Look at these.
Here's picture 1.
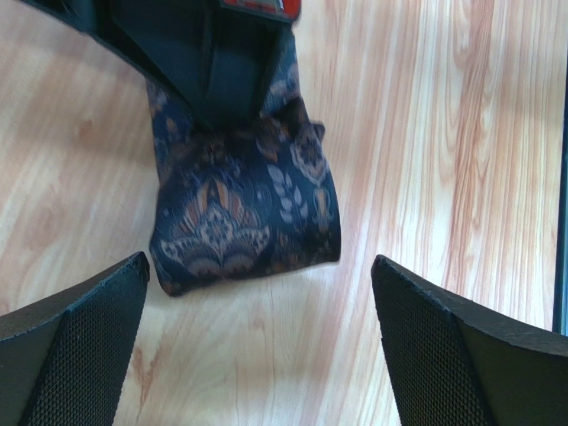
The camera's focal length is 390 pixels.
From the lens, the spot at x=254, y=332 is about 17cm away.
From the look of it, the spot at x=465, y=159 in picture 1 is 22cm from the camera.
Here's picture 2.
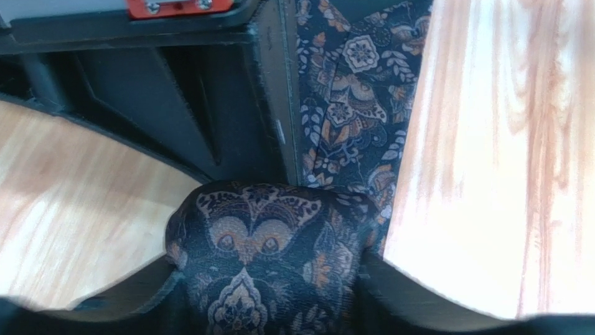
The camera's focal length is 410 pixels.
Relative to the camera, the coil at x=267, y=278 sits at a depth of 9cm.
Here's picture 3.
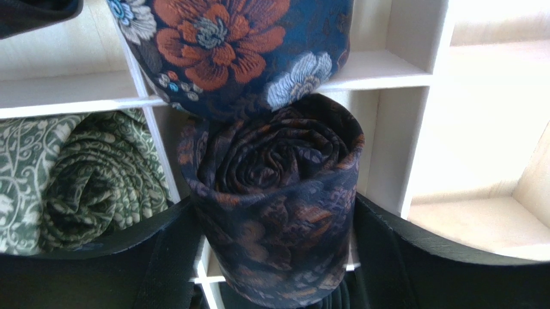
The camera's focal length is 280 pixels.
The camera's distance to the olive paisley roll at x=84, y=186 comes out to 13cm.
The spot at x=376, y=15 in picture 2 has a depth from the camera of 19cm.
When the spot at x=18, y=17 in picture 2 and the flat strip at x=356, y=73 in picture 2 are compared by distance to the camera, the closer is the spot at x=18, y=17 in picture 2.
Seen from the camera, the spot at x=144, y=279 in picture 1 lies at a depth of 14cm.
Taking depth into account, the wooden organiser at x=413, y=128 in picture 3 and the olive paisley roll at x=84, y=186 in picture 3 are 15cm apart.
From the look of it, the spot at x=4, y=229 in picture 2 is 14cm from the camera.
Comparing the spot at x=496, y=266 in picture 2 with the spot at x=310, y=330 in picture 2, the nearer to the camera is the spot at x=310, y=330 in picture 2.
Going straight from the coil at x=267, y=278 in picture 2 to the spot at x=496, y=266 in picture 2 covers 11cm.
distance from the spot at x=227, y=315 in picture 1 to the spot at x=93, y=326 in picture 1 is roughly 8cm
